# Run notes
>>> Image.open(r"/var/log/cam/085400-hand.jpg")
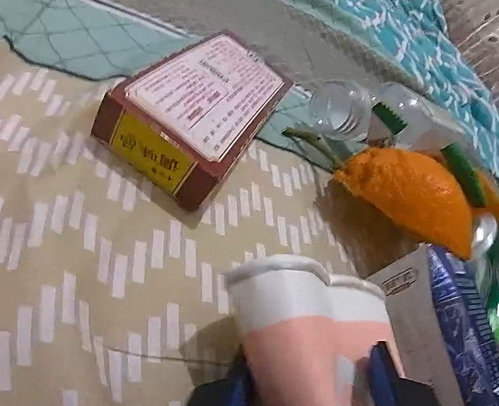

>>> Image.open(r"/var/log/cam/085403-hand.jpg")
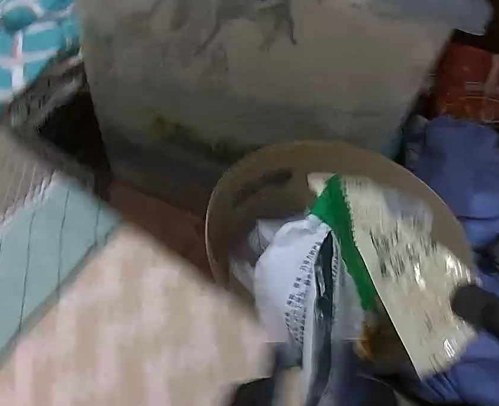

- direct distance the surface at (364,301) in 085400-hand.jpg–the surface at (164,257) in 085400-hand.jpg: 3.0 in
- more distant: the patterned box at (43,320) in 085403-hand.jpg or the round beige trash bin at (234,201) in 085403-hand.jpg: the round beige trash bin
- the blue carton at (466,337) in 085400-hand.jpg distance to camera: 5.2 in
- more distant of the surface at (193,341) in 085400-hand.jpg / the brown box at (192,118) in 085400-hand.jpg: the brown box at (192,118) in 085400-hand.jpg
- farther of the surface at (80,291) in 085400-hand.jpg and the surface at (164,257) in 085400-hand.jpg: the surface at (164,257) in 085400-hand.jpg
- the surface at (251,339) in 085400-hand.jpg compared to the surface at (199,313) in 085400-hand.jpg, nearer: the surface at (251,339) in 085400-hand.jpg
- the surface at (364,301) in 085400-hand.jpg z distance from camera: 4.6 in
